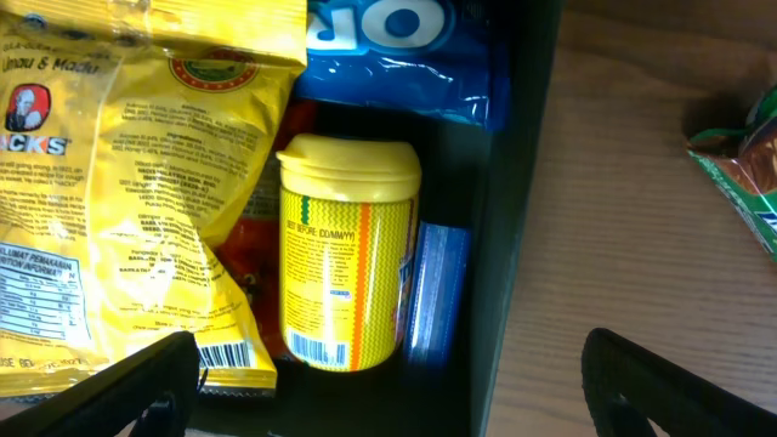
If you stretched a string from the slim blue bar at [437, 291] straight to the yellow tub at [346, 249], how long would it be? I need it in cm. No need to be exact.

4 cm

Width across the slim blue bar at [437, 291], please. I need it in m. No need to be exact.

0.02 m

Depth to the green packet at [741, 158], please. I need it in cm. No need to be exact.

16 cm

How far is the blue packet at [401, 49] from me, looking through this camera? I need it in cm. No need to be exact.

14 cm

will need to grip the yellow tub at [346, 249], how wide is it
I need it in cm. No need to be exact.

5 cm

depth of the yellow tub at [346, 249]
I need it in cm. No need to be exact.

14 cm

